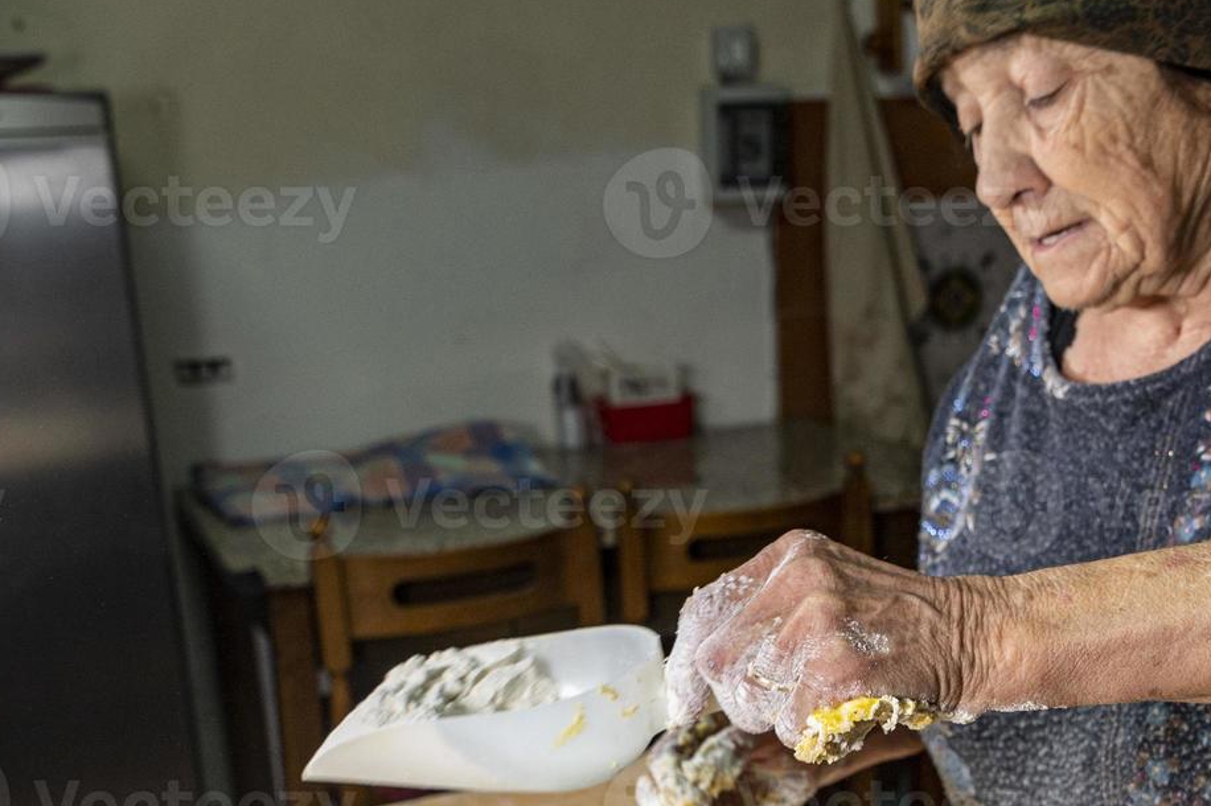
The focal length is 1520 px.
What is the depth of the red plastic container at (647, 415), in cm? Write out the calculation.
Endpoints: (599, 425), (698, 415)
Actual size ≈ 23.4 cm
Apparent size = √((698 - 599)² + (425 - 415)²) = 100 px
Distance from the camera = focal length × actual size / apparent size = 1520 × 23.4 / 100 = 355.7 cm
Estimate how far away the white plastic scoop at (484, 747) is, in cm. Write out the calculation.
Endpoints: (307, 763), (665, 711)
Actual size ≈ 23.1 cm
Apparent size = √((665 - 307)² + (763 - 711)²) = 362 px
Distance from the camera = focal length × actual size / apparent size = 1520 × 23.1 / 362 = 97.0 cm
